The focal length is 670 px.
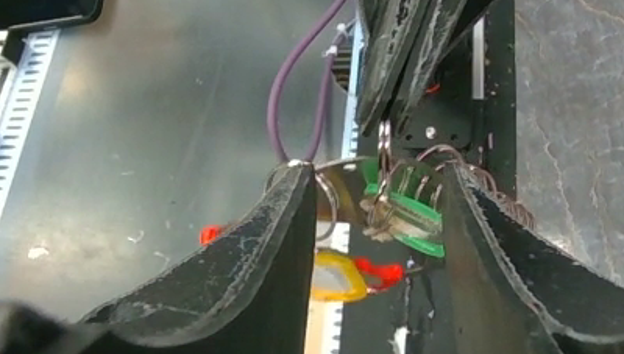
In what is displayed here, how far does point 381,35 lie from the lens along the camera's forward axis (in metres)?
0.153

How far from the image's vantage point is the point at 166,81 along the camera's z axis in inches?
27.66

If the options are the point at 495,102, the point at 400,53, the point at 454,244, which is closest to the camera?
the point at 454,244

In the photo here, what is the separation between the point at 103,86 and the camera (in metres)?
0.722

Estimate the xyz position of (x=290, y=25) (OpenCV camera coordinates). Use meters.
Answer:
(-0.021, -0.156, 0.685)

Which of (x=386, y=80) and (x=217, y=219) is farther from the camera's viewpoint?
(x=217, y=219)

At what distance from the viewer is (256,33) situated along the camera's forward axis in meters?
0.693

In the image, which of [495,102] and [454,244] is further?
[495,102]

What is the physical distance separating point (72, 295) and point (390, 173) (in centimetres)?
54.3

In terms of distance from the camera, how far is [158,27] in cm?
73.1

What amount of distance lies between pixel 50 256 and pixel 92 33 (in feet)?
0.806

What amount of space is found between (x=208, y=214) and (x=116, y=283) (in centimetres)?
10.0

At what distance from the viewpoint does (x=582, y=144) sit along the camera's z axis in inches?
22.16

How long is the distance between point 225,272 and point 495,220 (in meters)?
0.044

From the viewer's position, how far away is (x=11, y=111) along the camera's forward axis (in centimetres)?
74.2

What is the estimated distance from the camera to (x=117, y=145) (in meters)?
0.690

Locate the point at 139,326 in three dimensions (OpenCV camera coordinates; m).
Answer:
(-0.017, 0.015, 0.072)

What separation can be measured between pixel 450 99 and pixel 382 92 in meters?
0.475

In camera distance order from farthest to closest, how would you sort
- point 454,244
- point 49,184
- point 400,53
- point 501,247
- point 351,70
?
point 49,184, point 351,70, point 400,53, point 454,244, point 501,247

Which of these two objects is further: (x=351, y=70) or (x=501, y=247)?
(x=351, y=70)

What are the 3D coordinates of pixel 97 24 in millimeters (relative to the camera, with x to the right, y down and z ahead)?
(-234, -170, 755)

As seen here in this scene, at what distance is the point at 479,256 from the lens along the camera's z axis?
0.097 m

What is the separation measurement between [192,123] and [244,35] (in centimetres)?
10.7
